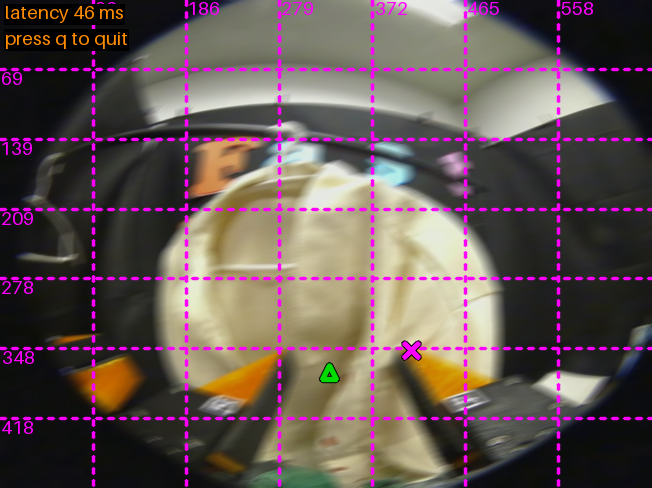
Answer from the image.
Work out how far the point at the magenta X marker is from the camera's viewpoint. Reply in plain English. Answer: Its depth is about 5.1 inches.
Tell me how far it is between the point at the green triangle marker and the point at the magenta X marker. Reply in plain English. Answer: 4.5 inches or so.
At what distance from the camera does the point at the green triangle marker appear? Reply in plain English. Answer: About 7.8 inches.
